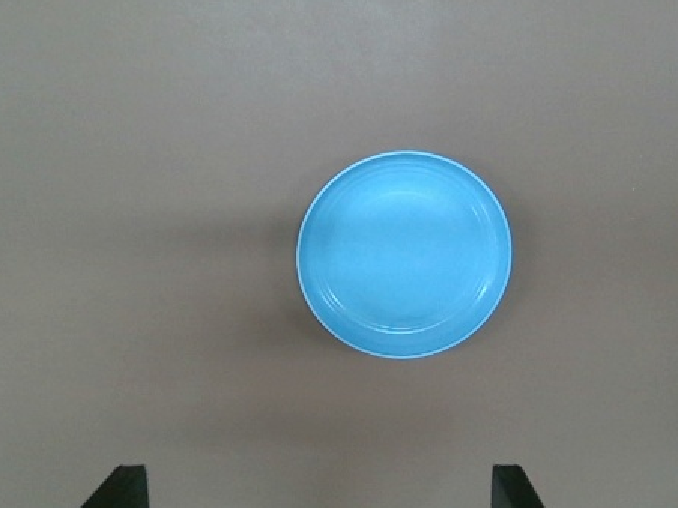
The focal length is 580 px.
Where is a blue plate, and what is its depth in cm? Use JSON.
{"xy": [405, 247], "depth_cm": 55.3}
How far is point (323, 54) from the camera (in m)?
0.51
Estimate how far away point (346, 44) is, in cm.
50.9
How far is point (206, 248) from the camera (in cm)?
55.2
